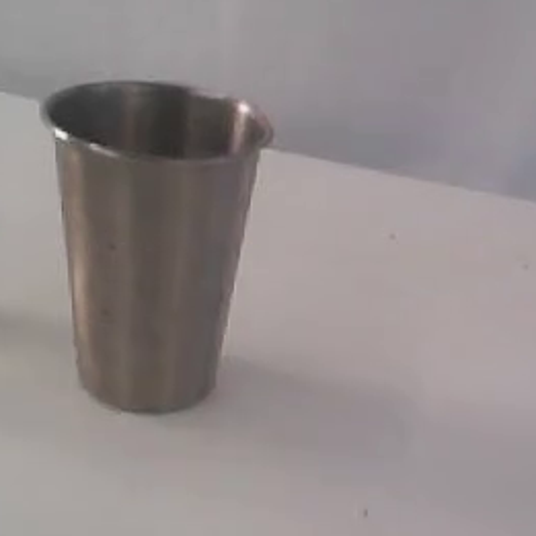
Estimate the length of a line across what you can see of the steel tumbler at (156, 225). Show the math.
Physical size ≈ 14.0 cm
Endpoints: (156, 83), (156, 413)
Size in the image = 413 − 83 = 330 px
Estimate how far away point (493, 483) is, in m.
0.442
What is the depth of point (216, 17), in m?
0.734
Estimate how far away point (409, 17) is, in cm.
71.1
